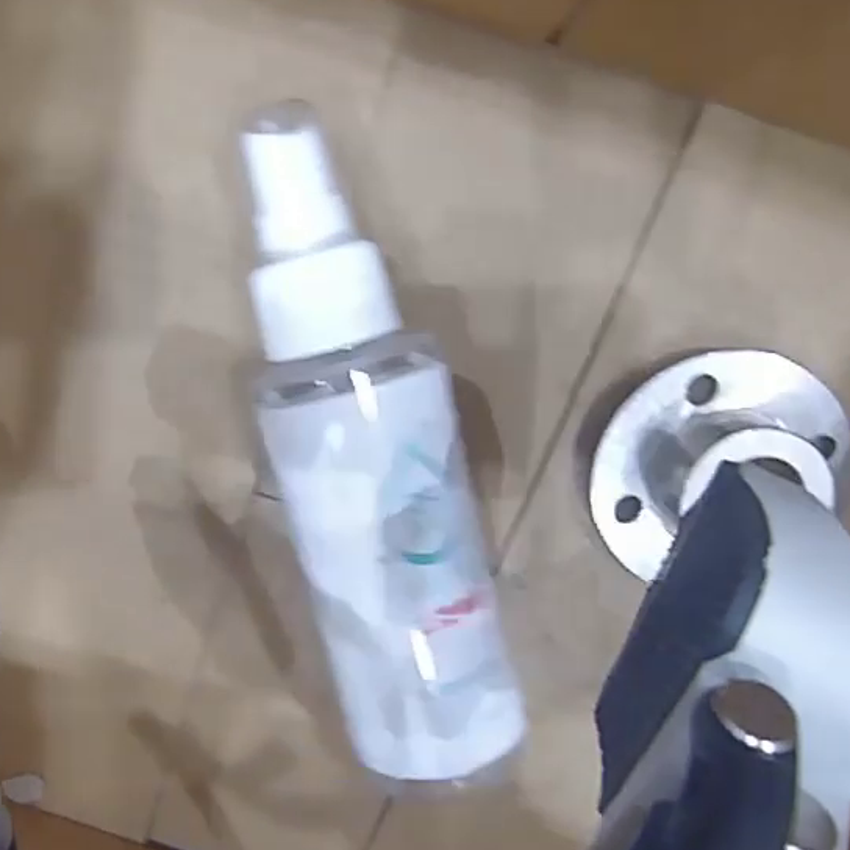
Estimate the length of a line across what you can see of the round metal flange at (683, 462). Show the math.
Actual size ~ 5.8 cm
Endpoints: (587, 501), (838, 401)
Size in the image = sqrt((838 - 587)**2 + (501 - 401)**2) = 270 px
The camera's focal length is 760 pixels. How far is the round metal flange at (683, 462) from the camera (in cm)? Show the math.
Distance from the camera = focal length * actual size / size in the image = 760 * 5.8 / 270 = 16.3 cm
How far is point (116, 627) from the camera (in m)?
0.197
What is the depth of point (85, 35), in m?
0.158
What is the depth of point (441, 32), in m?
0.151
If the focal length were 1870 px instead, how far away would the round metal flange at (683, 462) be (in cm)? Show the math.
Distance from the camera = focal length * actual size / size in the image = 1870 * 5.8 / 270 = 40.2 cm
